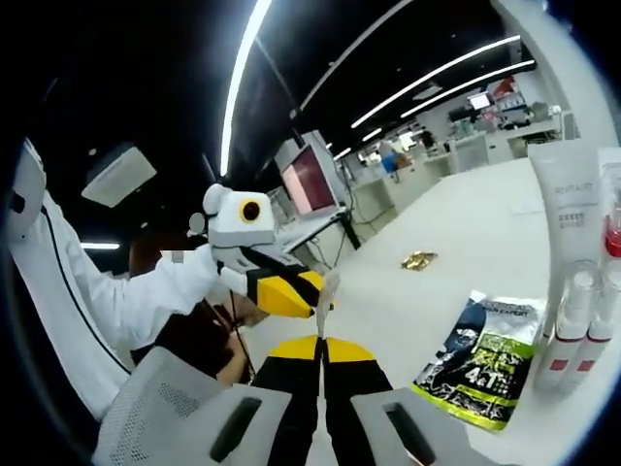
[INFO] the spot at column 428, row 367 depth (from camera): 17.1 centimetres
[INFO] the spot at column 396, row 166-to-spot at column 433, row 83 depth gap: 47.3 centimetres
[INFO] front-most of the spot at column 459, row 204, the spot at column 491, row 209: The spot at column 491, row 209
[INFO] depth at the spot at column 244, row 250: 22.7 centimetres
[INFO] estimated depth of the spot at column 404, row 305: 29.8 centimetres
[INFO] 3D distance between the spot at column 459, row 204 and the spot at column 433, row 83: 488.5 centimetres
